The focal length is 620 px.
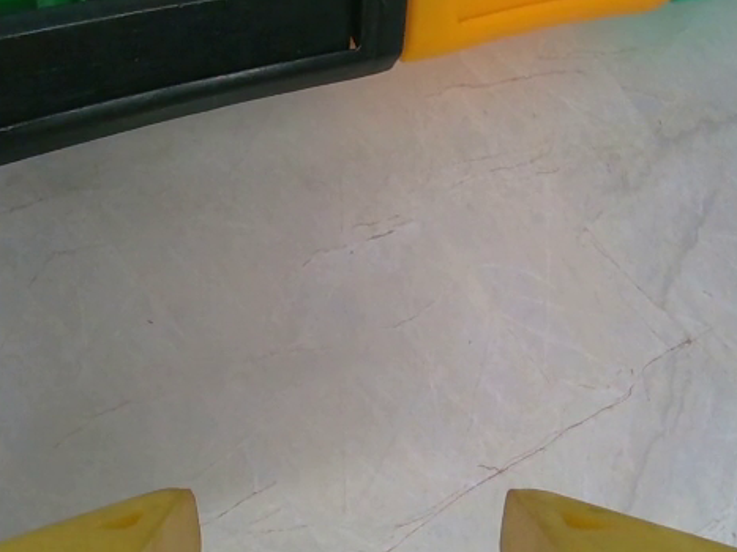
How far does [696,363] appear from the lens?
230 mm

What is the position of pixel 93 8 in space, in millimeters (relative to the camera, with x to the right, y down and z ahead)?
(-56, -55, 126)

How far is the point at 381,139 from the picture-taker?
0.199m

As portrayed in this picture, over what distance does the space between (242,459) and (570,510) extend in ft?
0.323

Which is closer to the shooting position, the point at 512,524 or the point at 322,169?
the point at 512,524

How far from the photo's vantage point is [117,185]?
0.163m

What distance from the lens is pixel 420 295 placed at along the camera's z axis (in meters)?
0.191

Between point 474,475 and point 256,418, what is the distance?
0.224ft

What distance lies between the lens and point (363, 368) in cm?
17.8

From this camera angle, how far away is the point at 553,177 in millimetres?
224

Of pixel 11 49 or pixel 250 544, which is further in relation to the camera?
pixel 250 544

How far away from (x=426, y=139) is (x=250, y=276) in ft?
0.254

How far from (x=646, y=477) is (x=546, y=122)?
129 mm

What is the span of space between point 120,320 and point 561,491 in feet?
0.463

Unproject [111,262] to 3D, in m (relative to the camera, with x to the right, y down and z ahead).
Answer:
(-0.067, -0.003, 0.158)

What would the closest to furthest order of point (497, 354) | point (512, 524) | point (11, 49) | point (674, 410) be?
point (512, 524) < point (11, 49) < point (497, 354) < point (674, 410)

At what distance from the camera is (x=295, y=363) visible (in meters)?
0.171

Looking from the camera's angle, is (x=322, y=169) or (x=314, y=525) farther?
(x=322, y=169)

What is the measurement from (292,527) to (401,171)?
111mm

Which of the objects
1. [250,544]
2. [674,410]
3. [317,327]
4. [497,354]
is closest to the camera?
[250,544]

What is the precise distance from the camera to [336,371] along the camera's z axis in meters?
0.175

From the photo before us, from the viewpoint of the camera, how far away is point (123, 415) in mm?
150

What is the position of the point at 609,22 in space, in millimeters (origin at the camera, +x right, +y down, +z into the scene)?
(98, -103, 257)
